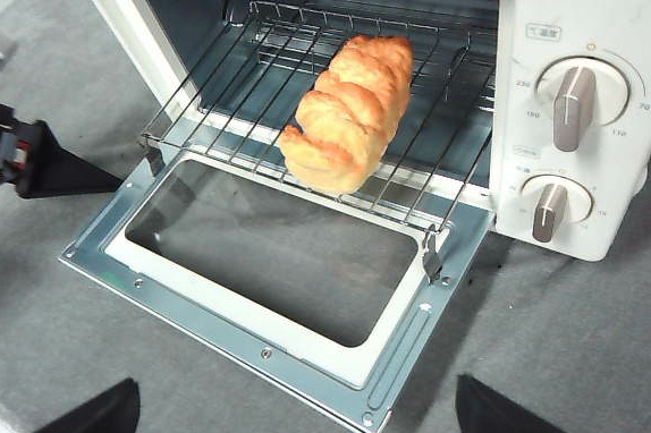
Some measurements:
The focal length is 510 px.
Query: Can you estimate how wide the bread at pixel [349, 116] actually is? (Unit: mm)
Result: About 57 millimetres
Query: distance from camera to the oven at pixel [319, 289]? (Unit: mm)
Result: About 387 millimetres
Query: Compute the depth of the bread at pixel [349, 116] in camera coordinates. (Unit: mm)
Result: About 295 millimetres
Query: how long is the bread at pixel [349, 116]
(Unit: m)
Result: About 0.107 metres
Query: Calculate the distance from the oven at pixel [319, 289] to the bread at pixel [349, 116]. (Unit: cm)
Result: About 14.0 centimetres
